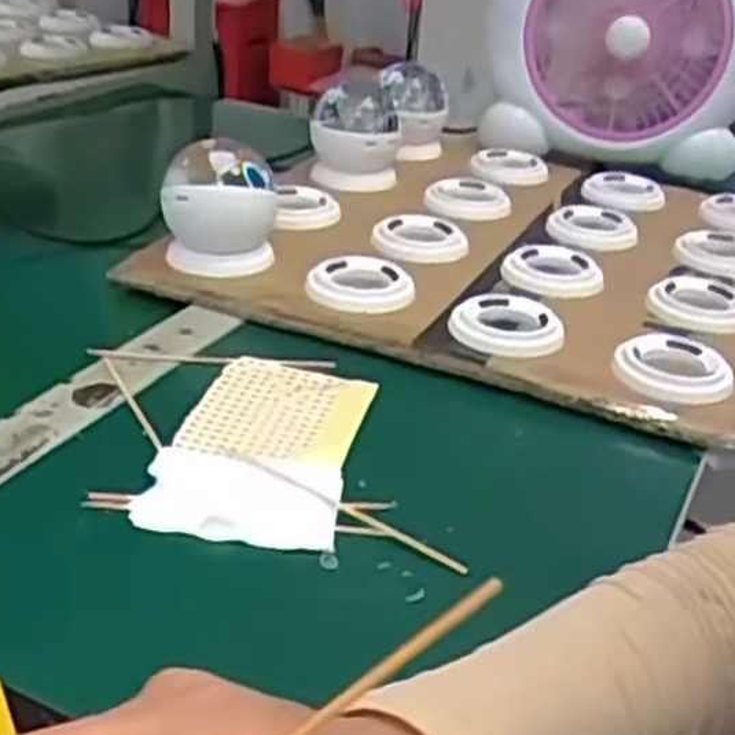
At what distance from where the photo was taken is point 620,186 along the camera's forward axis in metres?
0.99

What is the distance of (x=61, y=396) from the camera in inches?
23.34

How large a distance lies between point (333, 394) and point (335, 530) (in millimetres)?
136

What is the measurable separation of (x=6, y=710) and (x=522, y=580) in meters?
0.25

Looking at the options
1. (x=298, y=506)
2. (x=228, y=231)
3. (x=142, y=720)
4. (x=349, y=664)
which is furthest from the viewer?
(x=228, y=231)

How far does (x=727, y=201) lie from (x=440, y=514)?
568 mm

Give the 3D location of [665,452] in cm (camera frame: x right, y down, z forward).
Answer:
(16.9, 4.8, 59.3)

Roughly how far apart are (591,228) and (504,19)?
1.243 ft

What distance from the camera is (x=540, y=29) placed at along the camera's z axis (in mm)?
1065

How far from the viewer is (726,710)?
35.8cm

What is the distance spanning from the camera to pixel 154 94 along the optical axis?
58.91 inches

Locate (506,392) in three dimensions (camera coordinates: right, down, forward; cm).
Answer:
(8.4, 1.5, 63.2)

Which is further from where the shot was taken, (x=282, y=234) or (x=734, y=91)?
(x=734, y=91)

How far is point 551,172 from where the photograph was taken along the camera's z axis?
1.02m

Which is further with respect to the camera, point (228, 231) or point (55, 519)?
point (228, 231)

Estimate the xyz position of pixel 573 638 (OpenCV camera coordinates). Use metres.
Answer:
(0.068, 0.089, 0.343)

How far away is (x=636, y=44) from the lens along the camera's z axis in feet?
3.39

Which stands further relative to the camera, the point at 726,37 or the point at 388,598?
the point at 726,37

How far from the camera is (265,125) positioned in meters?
1.53

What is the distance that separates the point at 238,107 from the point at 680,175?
2.295 ft

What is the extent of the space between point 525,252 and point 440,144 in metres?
0.32

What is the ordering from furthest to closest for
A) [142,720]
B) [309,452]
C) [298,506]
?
1. [309,452]
2. [298,506]
3. [142,720]

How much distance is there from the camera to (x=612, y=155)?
1076mm
